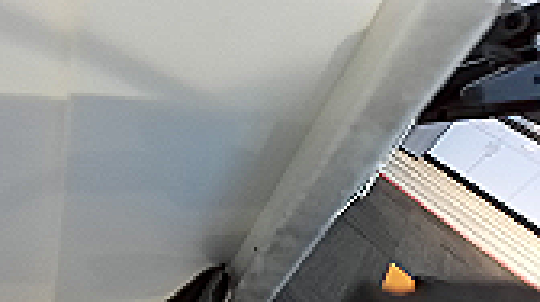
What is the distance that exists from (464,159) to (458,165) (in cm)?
9.8

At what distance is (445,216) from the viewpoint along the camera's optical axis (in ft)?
8.68

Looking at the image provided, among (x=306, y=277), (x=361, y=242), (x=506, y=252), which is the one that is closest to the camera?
(x=306, y=277)

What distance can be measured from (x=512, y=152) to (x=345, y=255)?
260.9 centimetres

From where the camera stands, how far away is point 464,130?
3.27 m

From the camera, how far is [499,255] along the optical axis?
249.5 cm

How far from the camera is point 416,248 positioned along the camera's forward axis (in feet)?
6.49

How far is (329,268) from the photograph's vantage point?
4.892ft

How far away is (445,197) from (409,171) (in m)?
0.42

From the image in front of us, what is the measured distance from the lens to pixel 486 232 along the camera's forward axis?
2.71 meters

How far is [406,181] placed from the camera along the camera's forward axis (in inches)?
115.11

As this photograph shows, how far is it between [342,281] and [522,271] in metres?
2.04

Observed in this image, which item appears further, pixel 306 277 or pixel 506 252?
pixel 506 252

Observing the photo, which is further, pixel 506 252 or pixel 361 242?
pixel 506 252

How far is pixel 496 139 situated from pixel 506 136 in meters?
0.09

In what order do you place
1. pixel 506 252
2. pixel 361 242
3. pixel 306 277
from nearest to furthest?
pixel 306 277, pixel 361 242, pixel 506 252

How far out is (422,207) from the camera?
260.7cm

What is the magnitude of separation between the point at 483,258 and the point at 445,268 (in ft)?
2.26

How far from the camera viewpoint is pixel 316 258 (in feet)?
4.94

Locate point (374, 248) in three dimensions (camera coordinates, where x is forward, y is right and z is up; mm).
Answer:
(1773, 668, -555)

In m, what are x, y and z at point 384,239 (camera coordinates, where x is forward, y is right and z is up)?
(1.906, 0.782, -0.533)

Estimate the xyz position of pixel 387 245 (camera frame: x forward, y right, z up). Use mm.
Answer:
(1865, 786, -563)
